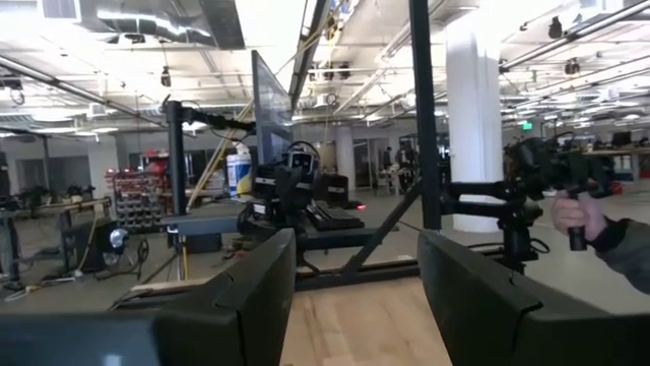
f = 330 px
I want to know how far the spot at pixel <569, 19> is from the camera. Around 3.55 meters
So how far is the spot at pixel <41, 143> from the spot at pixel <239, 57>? Around 2.69 meters
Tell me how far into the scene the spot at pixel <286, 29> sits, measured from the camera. Around 3.45 meters
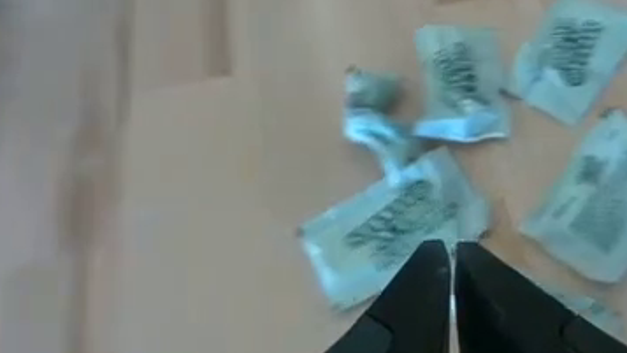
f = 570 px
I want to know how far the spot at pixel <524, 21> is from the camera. Around 0.22 meters
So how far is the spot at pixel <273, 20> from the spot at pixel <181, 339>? Around 0.13 meters
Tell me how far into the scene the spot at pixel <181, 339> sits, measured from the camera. Around 0.18 meters
